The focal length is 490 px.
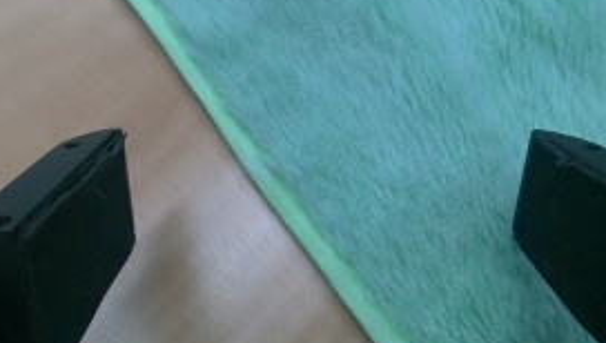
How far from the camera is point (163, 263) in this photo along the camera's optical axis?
114 mm

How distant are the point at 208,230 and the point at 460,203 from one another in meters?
0.062

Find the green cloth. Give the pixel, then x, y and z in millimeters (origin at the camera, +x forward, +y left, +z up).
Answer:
(511, 96), at (120, -52, 19)

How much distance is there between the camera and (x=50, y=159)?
0.081 meters

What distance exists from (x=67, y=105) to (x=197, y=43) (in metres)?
0.040

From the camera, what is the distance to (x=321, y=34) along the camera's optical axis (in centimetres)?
13.9

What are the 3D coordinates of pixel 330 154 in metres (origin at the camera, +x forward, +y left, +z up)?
(0.124, -0.007, 0.004)

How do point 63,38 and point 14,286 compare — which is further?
point 63,38

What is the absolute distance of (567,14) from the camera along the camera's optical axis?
0.140 metres

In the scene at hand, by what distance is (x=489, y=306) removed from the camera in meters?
0.109

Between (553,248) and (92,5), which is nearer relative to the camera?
(553,248)

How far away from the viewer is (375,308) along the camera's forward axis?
110mm

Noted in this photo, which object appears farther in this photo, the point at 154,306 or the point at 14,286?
the point at 154,306

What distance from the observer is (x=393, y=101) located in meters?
0.130

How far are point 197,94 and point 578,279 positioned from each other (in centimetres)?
9.9

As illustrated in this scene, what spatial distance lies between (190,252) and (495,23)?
0.106 metres

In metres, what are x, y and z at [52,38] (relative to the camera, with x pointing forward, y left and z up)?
(0.140, 0.074, 0.039)

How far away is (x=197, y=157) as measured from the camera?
4.91 inches
